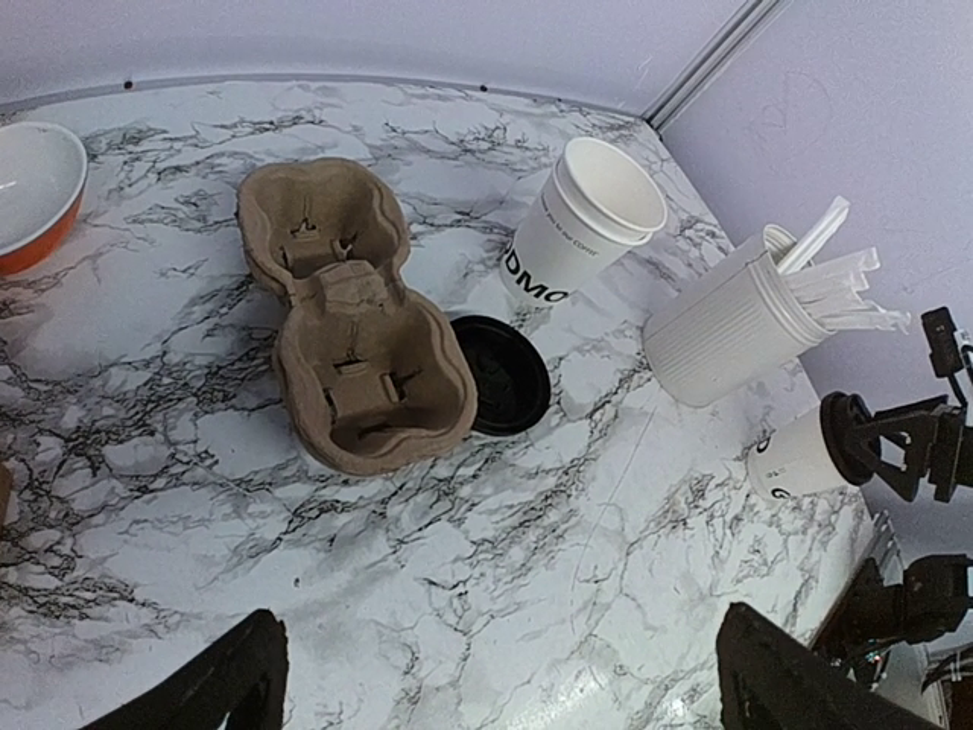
(1) Should an alarm that triggers when the lidless white cup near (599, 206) is left of the gripper in the camera view stay silent?
Solution: Yes.
(2) Nudging the lidless white cup sideways with fingers on its left side in the camera's view: toward the gripper or away from the gripper?
Solution: Away from the gripper.
